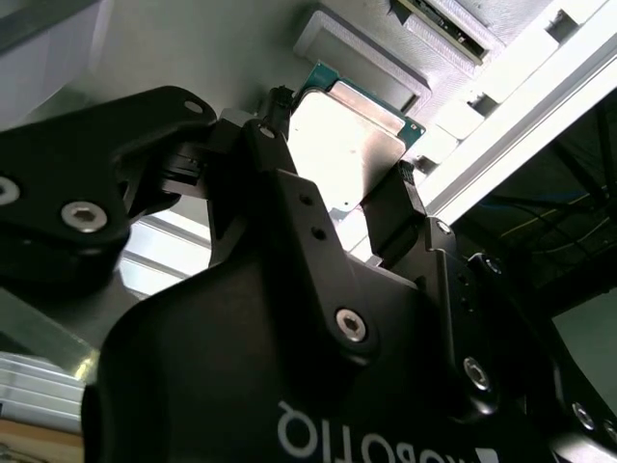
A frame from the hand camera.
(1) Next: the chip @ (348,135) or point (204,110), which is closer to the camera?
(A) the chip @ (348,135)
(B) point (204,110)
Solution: (B)
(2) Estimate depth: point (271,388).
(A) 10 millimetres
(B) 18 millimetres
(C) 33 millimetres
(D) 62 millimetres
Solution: (D)
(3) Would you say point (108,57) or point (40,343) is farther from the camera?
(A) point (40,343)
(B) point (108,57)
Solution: (B)
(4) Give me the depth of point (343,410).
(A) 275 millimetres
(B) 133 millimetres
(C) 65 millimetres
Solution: (C)
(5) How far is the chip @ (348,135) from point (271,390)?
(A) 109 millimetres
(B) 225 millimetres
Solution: (A)
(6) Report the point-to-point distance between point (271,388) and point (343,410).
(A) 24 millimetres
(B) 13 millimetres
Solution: (B)
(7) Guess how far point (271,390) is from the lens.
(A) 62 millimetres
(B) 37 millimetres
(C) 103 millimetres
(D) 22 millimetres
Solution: (A)
